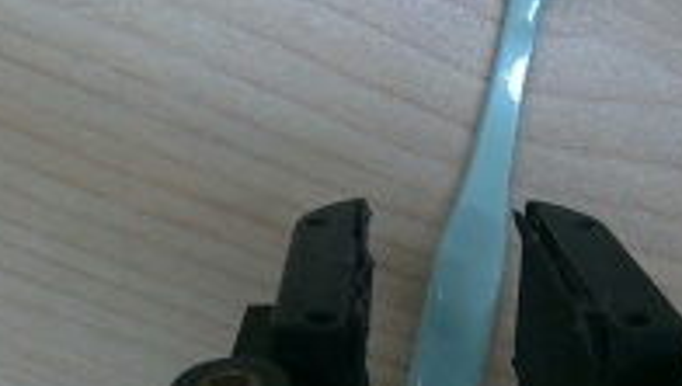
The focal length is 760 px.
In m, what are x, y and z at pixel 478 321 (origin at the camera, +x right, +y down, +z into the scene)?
(0.025, 0.023, 0.133)

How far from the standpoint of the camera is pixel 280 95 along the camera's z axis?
0.134m

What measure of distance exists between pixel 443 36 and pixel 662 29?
3.8 centimetres

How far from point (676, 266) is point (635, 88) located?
3.3 centimetres

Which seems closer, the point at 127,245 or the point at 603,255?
the point at 603,255

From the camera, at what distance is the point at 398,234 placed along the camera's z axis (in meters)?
0.136

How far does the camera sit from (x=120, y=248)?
5.43 inches

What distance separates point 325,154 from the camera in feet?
0.442

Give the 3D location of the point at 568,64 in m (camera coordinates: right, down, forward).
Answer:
(0.040, -0.023, 0.131)

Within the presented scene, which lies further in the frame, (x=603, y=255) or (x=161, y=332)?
(x=161, y=332)

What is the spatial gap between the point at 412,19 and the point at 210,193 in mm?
47

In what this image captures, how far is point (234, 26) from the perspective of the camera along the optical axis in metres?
0.133

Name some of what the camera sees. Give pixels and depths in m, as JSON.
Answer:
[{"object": "slim translucent toothbrush", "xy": [488, 206], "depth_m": 0.132}]

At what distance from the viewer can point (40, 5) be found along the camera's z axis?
135mm

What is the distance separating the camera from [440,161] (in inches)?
5.27

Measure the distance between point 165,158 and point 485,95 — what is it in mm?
58

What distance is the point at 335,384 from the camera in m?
0.074
